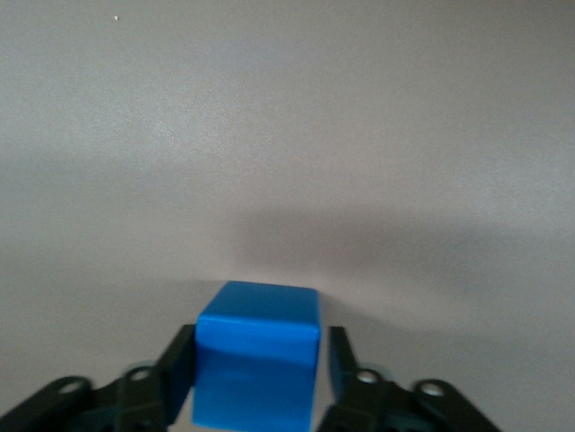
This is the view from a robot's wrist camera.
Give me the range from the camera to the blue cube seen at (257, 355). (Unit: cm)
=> Its depth is about 13.6 centimetres.
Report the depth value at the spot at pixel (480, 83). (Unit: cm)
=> 16.4 centimetres or so.
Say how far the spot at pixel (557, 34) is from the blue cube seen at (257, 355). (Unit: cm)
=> About 19.6 centimetres.
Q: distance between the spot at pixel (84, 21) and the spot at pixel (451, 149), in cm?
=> It's about 19.1 centimetres.
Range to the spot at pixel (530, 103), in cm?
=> About 16.3 centimetres from the camera.
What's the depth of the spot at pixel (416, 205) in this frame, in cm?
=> Estimated at 17.1 centimetres.
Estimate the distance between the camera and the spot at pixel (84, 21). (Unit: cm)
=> That's 17.1 centimetres.
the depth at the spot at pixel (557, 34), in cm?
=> Roughly 16.0 centimetres from the viewpoint.
